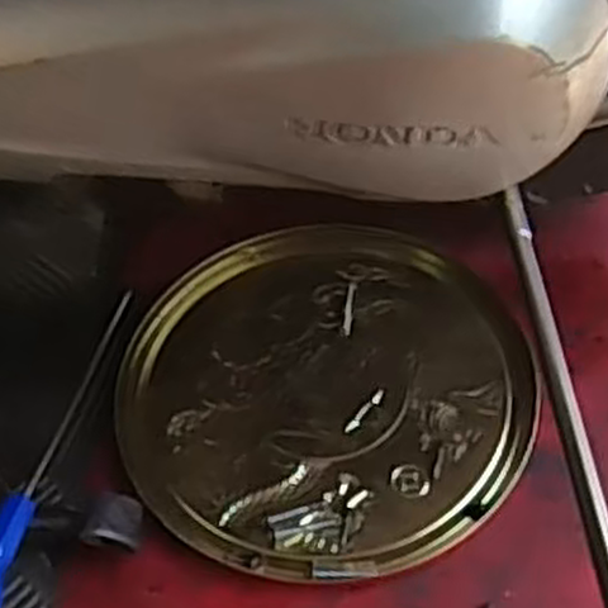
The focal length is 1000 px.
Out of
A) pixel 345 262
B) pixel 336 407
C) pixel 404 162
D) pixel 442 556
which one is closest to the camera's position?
pixel 404 162

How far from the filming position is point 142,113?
0.428m

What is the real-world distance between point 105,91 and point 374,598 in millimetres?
315

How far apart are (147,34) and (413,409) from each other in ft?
1.040

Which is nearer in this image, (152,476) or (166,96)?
(166,96)

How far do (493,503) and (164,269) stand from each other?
0.311 m

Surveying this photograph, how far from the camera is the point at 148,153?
1.470 feet

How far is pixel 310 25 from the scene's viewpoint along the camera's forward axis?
0.408 meters

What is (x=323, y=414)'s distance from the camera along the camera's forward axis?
638 mm

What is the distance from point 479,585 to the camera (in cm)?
55.5

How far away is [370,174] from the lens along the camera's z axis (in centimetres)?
45.7

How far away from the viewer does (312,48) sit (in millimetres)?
414

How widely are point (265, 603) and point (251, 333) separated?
19.2cm

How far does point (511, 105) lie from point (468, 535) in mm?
271

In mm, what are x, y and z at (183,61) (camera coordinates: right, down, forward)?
(-50, -100, 411)

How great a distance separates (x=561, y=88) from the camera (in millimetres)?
402

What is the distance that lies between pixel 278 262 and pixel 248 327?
5.8 cm

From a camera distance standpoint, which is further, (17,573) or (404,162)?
(17,573)

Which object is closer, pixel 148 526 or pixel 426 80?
pixel 426 80

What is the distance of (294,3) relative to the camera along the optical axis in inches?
15.86

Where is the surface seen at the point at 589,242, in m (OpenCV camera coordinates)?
(0.205, -0.044, 0.717)

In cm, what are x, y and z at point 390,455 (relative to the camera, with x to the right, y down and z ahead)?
(5.3, 9.3, 61.3)

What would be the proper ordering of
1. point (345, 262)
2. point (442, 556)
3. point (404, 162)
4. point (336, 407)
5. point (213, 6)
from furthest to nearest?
point (345, 262)
point (336, 407)
point (442, 556)
point (404, 162)
point (213, 6)
